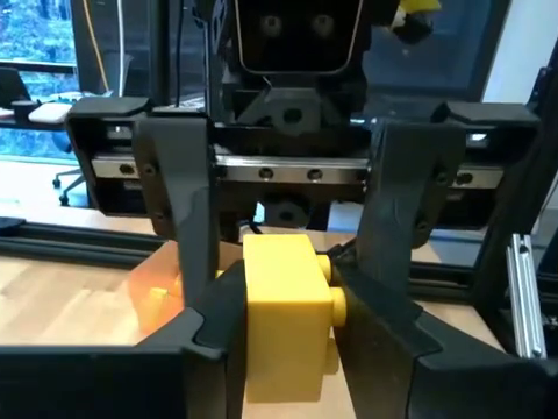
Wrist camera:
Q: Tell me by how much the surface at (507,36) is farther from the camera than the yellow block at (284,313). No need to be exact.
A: about 2013 millimeters
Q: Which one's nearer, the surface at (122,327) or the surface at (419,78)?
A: the surface at (122,327)
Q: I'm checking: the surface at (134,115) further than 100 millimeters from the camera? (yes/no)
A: yes
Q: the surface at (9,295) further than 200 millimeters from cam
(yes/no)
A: yes
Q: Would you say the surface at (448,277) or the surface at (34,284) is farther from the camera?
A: the surface at (448,277)
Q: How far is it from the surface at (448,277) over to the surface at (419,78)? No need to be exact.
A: about 2088 millimeters
